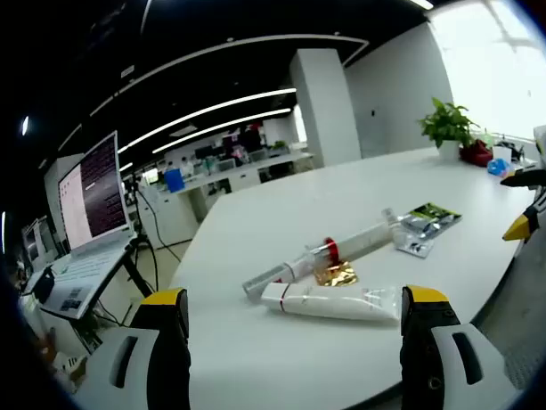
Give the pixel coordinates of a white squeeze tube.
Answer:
(333, 300)

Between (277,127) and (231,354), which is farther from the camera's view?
(277,127)

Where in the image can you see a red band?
[329, 252]

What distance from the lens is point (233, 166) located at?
11.687 feet

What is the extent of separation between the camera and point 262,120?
5111 mm

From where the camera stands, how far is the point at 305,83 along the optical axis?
2.352 meters

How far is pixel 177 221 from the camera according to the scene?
2.460 m

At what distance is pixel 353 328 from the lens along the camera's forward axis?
178 mm

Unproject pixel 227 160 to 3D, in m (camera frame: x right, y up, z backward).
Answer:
(-0.892, 0.857, -3.549)

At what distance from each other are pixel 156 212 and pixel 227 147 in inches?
108.09

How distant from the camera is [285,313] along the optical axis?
9.31 inches

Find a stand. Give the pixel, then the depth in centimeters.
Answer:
(139,277), 45.3 centimeters

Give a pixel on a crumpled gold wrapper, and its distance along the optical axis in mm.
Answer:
(335,274), 284 mm

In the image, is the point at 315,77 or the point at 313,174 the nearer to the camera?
the point at 313,174

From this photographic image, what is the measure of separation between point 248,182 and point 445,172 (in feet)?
7.057

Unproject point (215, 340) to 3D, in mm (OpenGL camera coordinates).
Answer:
(-86, -190, -208)

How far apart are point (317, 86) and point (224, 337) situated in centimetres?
298.4

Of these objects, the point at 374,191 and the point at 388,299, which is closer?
the point at 388,299

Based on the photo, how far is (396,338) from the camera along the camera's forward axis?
13.8 centimetres

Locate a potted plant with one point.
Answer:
(449, 126)

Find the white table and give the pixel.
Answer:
[280,364]

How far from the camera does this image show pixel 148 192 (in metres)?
2.423

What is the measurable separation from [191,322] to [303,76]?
3.050 metres
